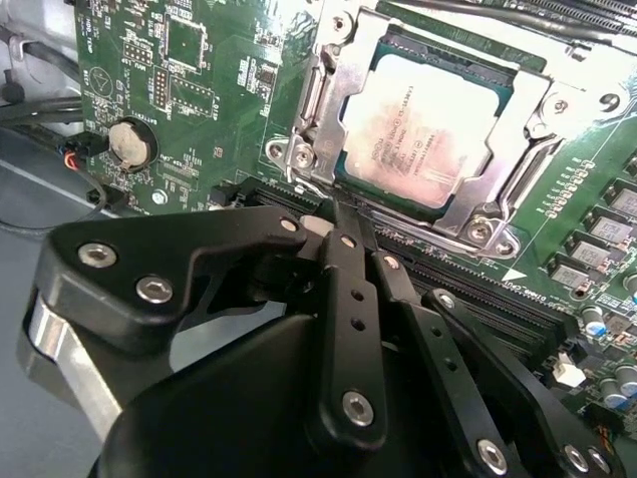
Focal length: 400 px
lever (x, y) ... (310, 92)
can see the coin battery ... yep
the spot at pixel (586, 455) camera depth (millimeters) ... 79
cpu pixel ... (425, 128)
